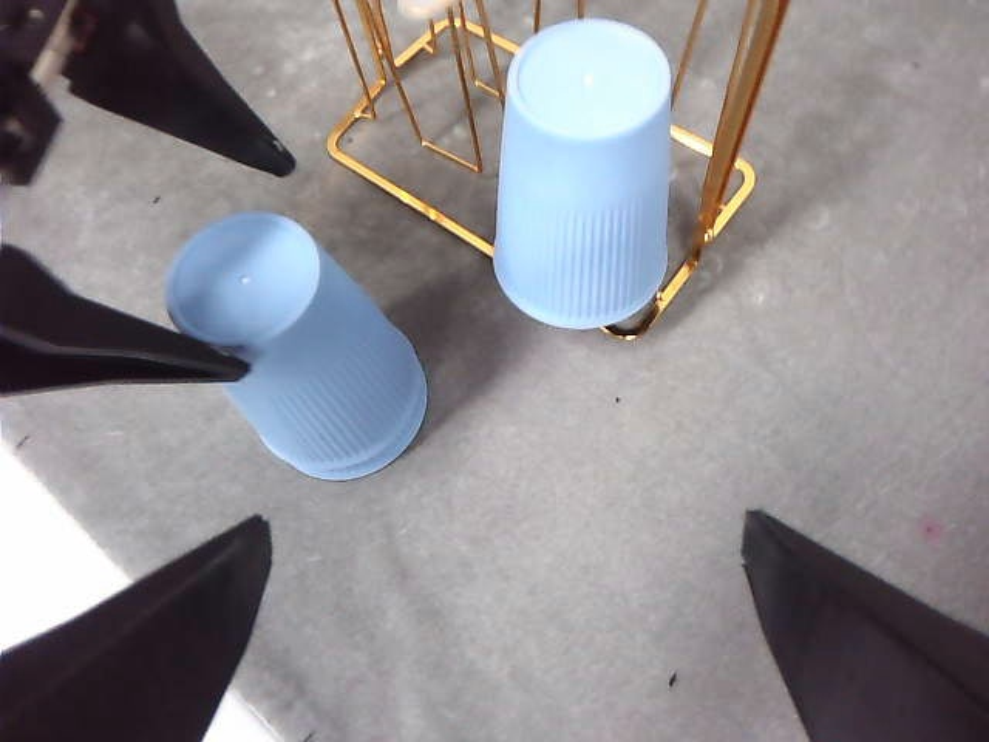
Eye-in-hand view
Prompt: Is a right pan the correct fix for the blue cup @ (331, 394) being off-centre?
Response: no

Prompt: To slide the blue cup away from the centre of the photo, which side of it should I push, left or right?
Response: right

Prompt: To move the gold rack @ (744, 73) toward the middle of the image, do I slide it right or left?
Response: left

